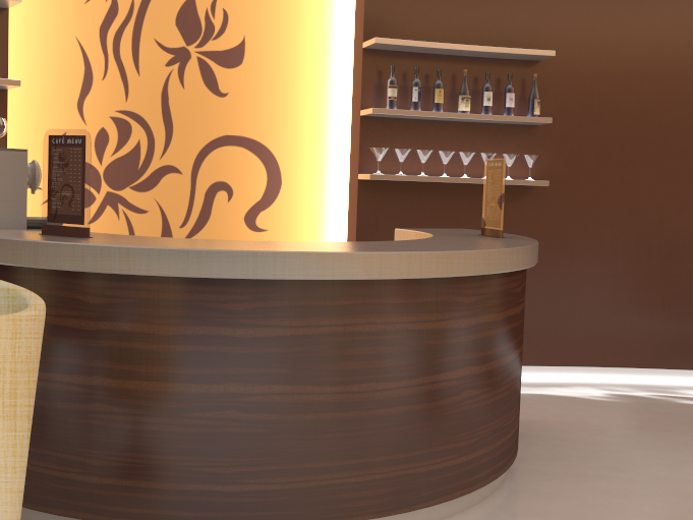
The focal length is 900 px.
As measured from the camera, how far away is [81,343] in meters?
3.27

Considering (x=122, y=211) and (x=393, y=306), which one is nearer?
(x=393, y=306)

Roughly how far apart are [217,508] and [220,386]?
0.44 meters

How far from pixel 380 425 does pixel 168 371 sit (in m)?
0.81

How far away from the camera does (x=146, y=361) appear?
127 inches

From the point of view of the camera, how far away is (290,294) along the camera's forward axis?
3.22 m

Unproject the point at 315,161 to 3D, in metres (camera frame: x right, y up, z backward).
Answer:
(-0.23, 0.73, -6.69)

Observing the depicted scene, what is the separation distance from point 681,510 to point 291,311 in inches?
77.3

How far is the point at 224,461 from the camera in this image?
3.24 m

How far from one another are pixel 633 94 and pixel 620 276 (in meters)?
1.29

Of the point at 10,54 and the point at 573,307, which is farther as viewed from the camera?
the point at 573,307

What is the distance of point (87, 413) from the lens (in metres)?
3.28

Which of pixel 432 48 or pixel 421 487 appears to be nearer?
pixel 421 487

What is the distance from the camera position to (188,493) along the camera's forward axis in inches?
128

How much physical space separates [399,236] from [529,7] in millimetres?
2179

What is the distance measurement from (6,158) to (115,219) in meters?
2.32

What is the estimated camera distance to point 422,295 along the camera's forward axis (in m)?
3.45

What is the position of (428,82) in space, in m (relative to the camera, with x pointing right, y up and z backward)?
(0.56, 1.20, -6.08)

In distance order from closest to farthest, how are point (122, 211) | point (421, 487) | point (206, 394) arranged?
point (206, 394) < point (421, 487) < point (122, 211)

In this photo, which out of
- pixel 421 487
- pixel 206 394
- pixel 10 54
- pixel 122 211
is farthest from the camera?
pixel 122 211

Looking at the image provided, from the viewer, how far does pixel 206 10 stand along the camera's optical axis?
20.5 ft

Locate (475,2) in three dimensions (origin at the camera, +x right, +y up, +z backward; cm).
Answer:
(88, 176, -610)

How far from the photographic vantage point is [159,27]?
20.1 feet
